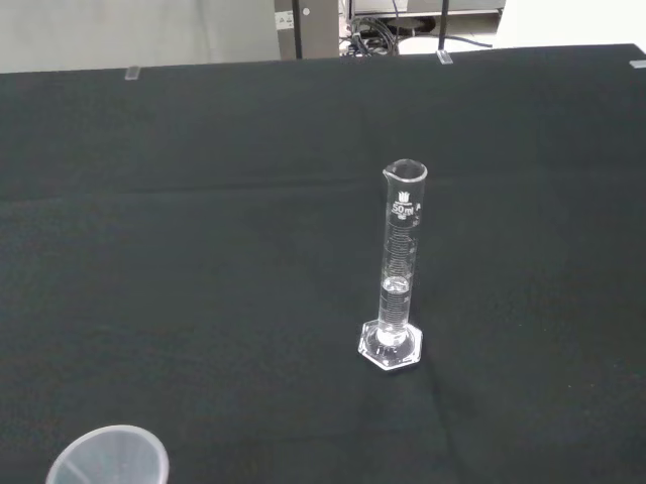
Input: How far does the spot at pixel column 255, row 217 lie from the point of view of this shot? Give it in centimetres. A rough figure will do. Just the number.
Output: 71
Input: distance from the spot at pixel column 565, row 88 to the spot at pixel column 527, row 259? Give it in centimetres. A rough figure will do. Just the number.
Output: 40
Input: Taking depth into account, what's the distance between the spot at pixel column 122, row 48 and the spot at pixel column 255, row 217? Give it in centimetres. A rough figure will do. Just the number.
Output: 151
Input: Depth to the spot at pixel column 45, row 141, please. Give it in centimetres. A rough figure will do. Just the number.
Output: 83
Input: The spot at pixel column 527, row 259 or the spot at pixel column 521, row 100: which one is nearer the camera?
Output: spot at pixel column 527, row 259
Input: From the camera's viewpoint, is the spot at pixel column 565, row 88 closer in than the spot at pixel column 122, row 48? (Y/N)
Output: Y.
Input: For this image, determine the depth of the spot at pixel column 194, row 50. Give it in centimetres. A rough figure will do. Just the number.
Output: 205
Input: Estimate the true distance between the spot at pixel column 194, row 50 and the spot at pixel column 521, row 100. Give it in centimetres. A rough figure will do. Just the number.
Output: 141
